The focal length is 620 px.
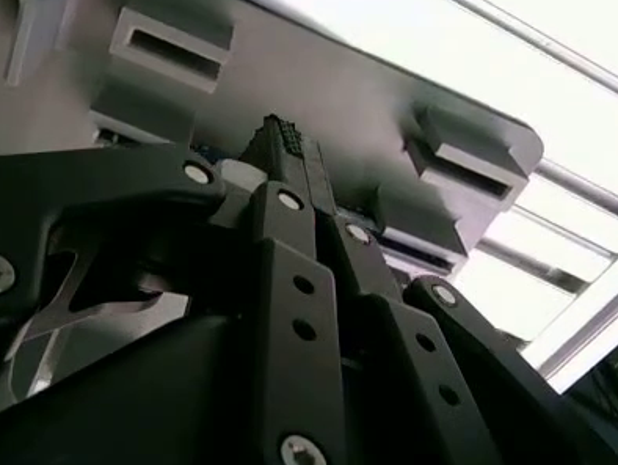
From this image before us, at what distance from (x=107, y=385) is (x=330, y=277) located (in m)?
0.044

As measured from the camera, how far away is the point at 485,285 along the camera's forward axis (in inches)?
11.15

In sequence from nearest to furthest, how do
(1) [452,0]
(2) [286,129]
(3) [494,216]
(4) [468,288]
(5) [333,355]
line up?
(5) [333,355], (2) [286,129], (1) [452,0], (3) [494,216], (4) [468,288]

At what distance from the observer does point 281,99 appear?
0.221 m

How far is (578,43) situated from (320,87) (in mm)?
89

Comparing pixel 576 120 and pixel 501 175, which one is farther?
pixel 576 120

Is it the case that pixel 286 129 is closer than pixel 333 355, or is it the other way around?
pixel 333 355

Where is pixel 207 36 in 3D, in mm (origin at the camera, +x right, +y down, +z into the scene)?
(-31, -61, 188)

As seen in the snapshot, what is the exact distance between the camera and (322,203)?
143 mm

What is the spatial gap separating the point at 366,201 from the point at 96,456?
0.636 feet

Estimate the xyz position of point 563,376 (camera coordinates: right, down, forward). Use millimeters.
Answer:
(122, 69, 318)

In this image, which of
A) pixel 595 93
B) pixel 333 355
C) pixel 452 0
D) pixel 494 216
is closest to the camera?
pixel 333 355

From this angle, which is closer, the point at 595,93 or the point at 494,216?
the point at 595,93

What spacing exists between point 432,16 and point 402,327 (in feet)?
0.475

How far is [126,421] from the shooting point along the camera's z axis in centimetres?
6.8

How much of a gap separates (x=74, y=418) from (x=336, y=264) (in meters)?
0.066

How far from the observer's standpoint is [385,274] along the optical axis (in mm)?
124

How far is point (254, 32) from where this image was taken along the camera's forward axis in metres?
0.206

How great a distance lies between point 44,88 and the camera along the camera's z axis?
0.697 ft

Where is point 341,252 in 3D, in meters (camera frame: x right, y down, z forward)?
(0.006, 0.004, 0.123)

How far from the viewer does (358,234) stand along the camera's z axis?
134 mm

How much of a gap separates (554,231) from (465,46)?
94mm

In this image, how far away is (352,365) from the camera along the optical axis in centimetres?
10.2
